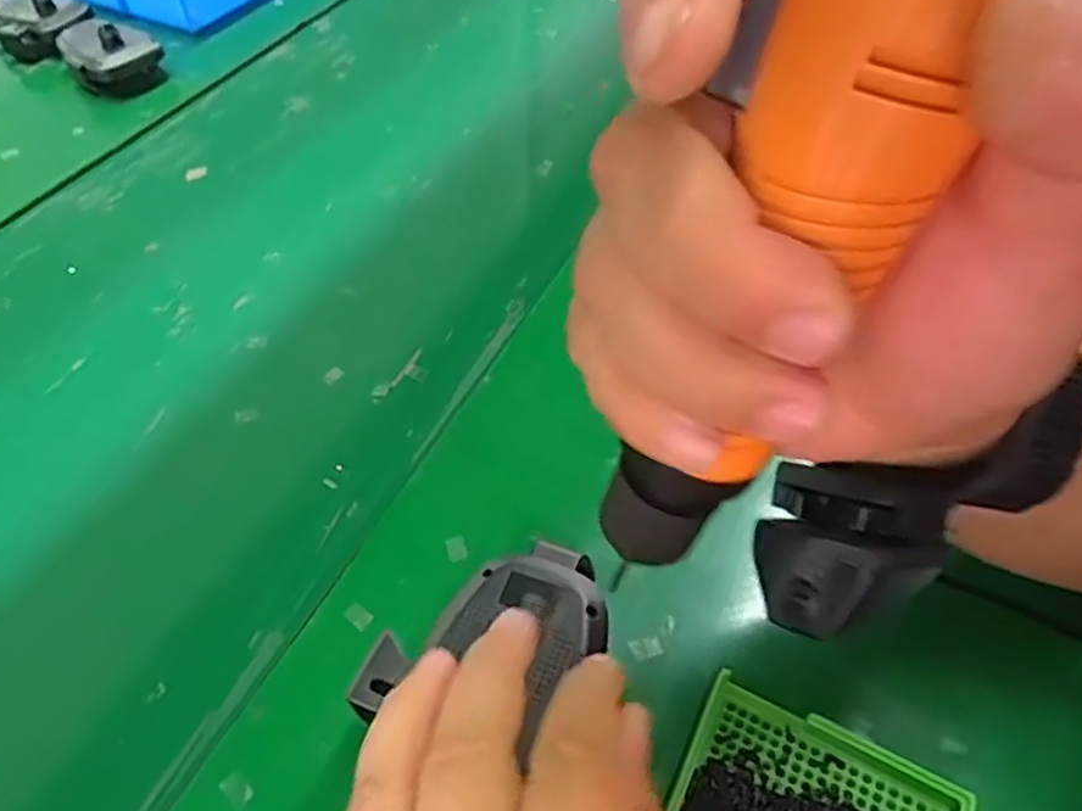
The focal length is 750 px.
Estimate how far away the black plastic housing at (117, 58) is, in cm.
66.1
